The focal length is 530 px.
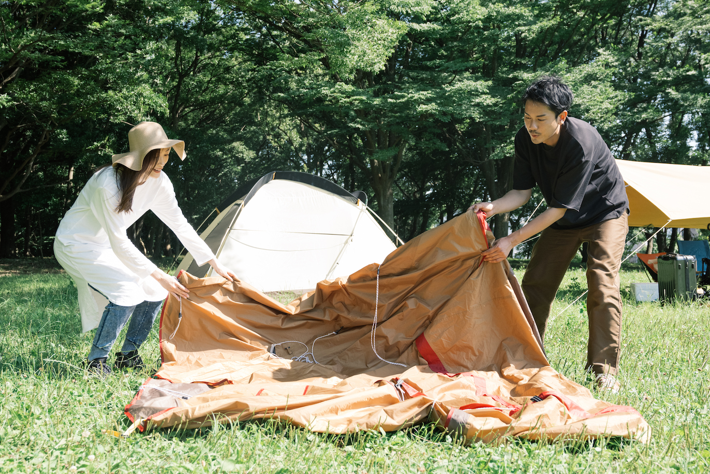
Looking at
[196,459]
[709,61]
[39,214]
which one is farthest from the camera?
[39,214]

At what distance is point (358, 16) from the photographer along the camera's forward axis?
7543mm

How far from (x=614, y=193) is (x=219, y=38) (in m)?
12.3

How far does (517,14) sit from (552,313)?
8861 mm

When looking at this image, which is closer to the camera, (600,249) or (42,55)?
(600,249)

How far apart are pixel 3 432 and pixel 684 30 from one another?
47.7 ft

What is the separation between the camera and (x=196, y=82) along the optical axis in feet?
47.8

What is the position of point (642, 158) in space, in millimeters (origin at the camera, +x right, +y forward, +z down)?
(7707, 14463, -2114)

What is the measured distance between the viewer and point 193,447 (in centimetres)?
185

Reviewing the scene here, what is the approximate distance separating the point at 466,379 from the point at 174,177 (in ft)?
49.3

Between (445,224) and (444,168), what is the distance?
16.7m

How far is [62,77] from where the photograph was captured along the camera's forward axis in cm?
969

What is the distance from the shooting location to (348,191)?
241 inches

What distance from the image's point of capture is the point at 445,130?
46.9 feet

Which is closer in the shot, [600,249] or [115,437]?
[115,437]

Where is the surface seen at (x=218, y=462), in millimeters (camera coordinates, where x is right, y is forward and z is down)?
(-442, 1704, 730)

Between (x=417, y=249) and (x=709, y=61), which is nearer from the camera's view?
(x=417, y=249)

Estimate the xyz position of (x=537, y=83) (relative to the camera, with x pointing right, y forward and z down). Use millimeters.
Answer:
(893, 2610, -752)

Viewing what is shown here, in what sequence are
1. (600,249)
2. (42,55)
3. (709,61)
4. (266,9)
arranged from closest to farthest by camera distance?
(600,249), (266,9), (42,55), (709,61)

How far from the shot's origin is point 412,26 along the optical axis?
1137 centimetres

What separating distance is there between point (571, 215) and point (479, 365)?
947mm

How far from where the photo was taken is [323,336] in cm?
324

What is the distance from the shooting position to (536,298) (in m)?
3.12
